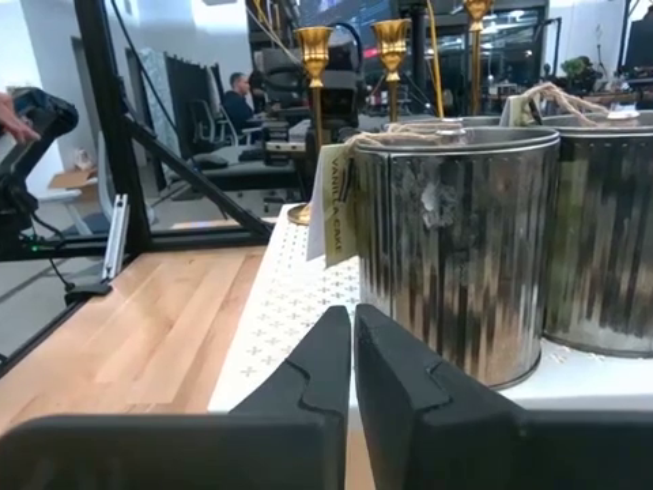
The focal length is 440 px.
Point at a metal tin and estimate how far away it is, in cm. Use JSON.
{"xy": [648, 168], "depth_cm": 15.3}
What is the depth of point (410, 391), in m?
0.065
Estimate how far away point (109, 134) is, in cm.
71.2
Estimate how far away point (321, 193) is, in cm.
17.6
